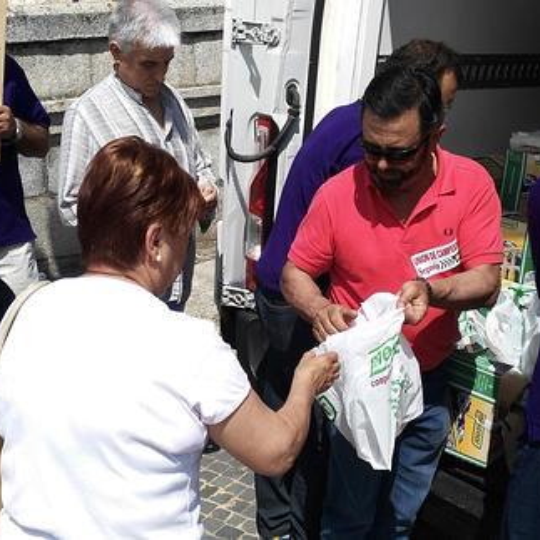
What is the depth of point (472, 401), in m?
2.779
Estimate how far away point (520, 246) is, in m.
3.289
